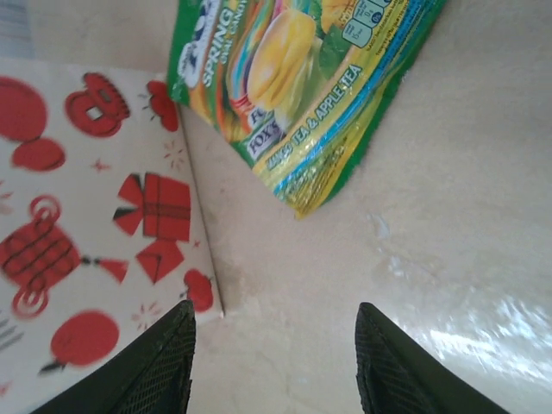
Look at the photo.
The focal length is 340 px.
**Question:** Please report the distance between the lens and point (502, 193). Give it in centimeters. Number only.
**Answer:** 13.8

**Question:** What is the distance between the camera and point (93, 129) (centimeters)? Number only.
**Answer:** 21.6

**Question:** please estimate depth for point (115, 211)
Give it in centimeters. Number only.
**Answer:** 21.6

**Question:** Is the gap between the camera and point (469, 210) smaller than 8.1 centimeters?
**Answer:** No.

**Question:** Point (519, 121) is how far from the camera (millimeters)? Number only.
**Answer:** 131

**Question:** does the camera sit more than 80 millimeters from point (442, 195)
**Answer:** Yes.

